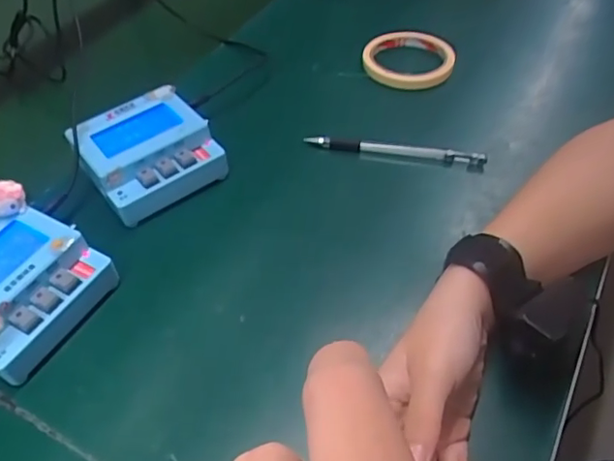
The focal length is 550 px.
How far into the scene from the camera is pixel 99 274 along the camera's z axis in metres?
0.39

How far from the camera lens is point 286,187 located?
508mm

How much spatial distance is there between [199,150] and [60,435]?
0.24m

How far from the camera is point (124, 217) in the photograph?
448 millimetres

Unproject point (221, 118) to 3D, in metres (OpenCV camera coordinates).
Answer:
(-0.088, -0.115, 0.569)

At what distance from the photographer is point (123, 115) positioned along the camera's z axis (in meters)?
0.48

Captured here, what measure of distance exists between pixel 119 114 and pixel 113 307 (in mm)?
176

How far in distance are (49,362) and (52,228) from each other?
0.10m

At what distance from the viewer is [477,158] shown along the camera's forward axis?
1.591ft

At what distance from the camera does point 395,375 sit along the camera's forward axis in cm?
31.1

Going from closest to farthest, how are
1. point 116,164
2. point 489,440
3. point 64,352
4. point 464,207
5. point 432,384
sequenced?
point 432,384
point 489,440
point 64,352
point 116,164
point 464,207

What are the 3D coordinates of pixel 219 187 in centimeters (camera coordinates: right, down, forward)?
(-7.8, -3.8, 49.4)

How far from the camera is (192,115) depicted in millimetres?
473

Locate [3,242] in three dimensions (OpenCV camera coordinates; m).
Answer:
(-0.216, 0.009, 0.394)

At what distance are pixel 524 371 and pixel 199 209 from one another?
0.29 m

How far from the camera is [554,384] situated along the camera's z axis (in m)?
0.35

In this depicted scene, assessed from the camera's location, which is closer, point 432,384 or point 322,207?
point 432,384

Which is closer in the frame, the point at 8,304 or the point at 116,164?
the point at 8,304

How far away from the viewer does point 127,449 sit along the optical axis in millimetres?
337

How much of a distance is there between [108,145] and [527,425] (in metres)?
0.38

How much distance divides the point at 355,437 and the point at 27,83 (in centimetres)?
63.2

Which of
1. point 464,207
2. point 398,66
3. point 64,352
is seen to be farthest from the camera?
point 398,66
